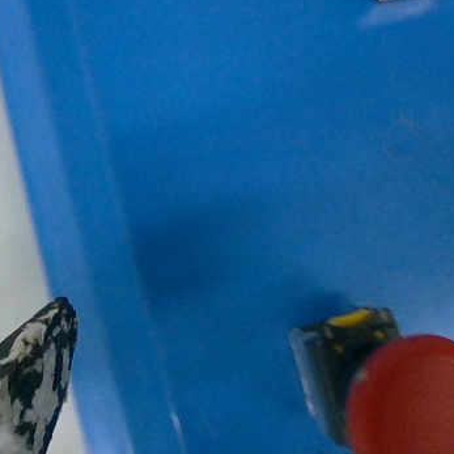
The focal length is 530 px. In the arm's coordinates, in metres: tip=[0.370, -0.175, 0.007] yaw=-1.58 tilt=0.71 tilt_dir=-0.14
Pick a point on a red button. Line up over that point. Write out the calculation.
Red button: at (424, 411)
Going straight down, the gripper lands at: (252, 303)
Error right in the image ~ 0.030 m
Error up in the image ~ -0.023 m
Image right, in the arm's axes = (cos(yaw), sin(yaw)) = (cos(-1.58), sin(-1.58)) = (-0.009, -1.000)
Image up, in the arm's axes = (-sin(yaw), cos(yaw)) = (1.000, -0.009)
Move = error right * image right + error up * image up = 0.030 * (-0.009, -1.000) + (-0.023) * (1.000, -0.009) = (-0.023, -0.030) m
New position = tip + move = (0.370, -0.175) + (-0.023, -0.030) = (0.347, -0.205) m
Distance to move = sqrt((-0.023)**2 + (-0.030)**2) = 0.038 m
Lined up to begin with (within 0.02 m)? 0.038 >= 0.02, so no
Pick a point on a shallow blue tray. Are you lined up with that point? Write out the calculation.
Shallow blue tray: at (32, 128)
Going straight down, the gripper lands at: (252, 303)
Error right in the image ~ -0.071 m
Error up in the image ~ 0.057 m
Image right, in the arm's axes = (cos(yaw), sin(yaw)) = (cos(-1.58), sin(-1.58)) = (-0.009, -1.000)
Image up, in the arm's axes = (-sin(yaw), cos(yaw)) = (1.000, -0.009)
Move = error right * image right + error up * image up = -0.071 * (-0.009, -1.000) + 0.057 * (1.000, -0.009) = (0.058, 0.070) m
New position = tip + move = (0.370, -0.175) + (0.058, 0.070) = (0.428, -0.105) m
Distance to move = sqrt(0.058**2 + 0.070**2) = 0.091 m
Lined up (within 0.02 m)? 0.091 >= 0.02, so no
